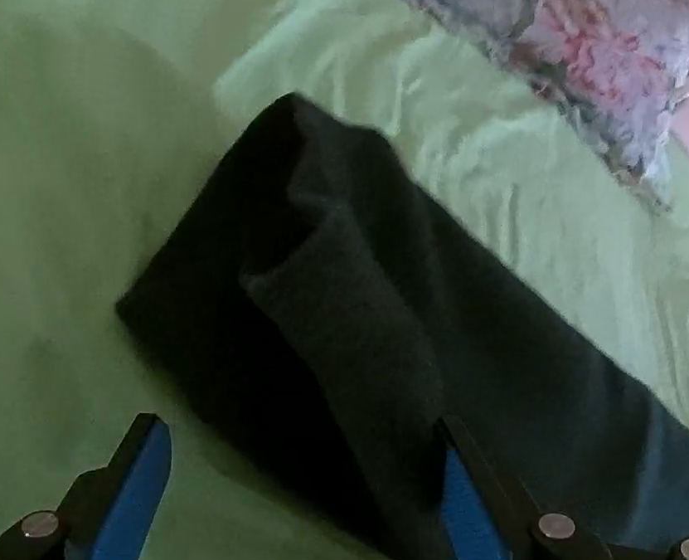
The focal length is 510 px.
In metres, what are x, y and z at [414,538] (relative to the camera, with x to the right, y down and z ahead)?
(0.021, 0.072, 0.129)

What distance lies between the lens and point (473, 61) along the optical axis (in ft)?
1.320

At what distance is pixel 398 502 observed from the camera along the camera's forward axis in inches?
4.83

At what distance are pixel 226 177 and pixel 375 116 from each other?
0.445ft

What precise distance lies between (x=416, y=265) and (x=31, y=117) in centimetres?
14.9

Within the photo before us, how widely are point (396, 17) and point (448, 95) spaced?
0.283ft

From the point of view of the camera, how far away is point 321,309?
0.125 m

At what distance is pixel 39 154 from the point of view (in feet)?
0.470

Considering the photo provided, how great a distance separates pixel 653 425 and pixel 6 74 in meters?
0.348

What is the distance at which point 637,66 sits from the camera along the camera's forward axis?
452 mm

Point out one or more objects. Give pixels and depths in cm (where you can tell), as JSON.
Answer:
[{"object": "floral cushion", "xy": [541, 8], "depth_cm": 41.8}, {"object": "black pants", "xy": [392, 315]}]

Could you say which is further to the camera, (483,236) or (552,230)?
(552,230)

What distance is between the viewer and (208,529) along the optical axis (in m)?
0.123

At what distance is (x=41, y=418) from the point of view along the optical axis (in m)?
0.111

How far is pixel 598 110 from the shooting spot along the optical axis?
476 millimetres

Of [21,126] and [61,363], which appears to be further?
[21,126]

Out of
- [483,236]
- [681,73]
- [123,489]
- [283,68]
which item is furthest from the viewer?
[681,73]

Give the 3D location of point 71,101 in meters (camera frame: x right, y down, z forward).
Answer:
(-0.098, -0.066, 0.160)
